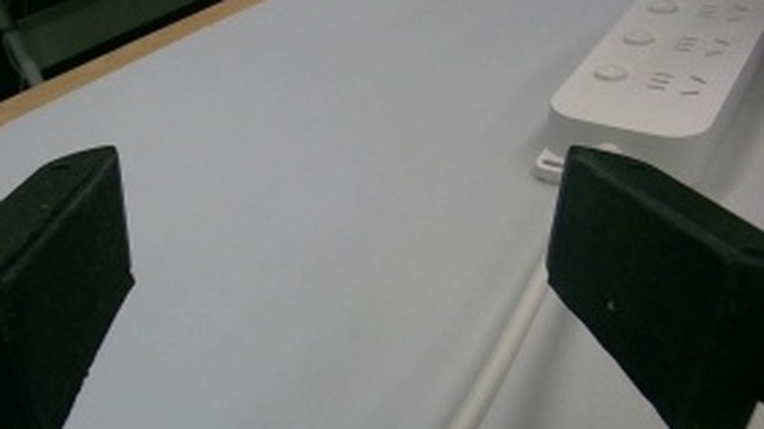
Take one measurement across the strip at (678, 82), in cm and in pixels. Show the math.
Real size ≈ 7.7 cm
Endpoints: (597, 43), (732, 109)
Size in pixels = sqrt((732 - 597)^2 + (109 - 43)^2) = 150 px
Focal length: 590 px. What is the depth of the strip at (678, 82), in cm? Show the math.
Distance = focal length * real size / size in pixels = 590 * 7.7 / 150 = 30.3 cm
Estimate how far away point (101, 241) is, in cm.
9.6
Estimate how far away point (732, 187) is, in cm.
26.1
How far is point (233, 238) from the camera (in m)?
0.304
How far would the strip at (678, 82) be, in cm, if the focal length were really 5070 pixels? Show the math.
Distance = focal length * real size / size in pixels = 5070 * 7.7 / 150 = 260.3 cm
